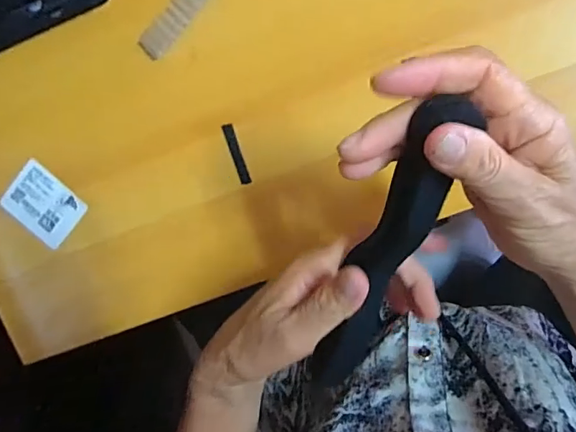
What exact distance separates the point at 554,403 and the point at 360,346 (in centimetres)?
17.3

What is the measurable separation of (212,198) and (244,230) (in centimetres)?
3.5

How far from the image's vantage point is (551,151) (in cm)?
19.9

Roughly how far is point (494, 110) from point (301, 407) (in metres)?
0.315

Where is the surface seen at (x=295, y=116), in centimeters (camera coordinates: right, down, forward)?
(0.7, -7.6, 38.1)

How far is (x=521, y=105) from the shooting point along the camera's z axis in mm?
195

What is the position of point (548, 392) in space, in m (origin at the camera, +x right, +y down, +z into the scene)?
(0.153, 0.104, 0.268)

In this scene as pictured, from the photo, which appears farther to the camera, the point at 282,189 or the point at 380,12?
the point at 282,189

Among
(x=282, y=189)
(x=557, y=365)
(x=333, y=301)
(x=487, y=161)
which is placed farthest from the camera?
(x=282, y=189)

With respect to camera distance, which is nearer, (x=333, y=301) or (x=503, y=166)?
(x=503, y=166)

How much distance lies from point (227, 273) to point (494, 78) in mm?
277

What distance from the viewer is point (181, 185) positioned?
1.329ft

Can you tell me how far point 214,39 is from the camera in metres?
0.383

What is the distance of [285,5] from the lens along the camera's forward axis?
1.211ft

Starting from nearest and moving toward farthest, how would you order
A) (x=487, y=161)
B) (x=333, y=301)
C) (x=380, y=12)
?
1. (x=487, y=161)
2. (x=333, y=301)
3. (x=380, y=12)

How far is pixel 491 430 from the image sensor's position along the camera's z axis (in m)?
0.273

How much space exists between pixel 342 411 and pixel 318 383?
0.094m

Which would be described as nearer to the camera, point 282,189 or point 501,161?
point 501,161

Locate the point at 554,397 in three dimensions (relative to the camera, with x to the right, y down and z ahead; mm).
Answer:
(154, 106, 264)

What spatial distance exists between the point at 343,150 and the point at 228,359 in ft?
0.491

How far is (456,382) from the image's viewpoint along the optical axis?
0.314 meters

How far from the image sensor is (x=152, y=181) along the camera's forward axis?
1.348 feet

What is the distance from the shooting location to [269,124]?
0.386 meters
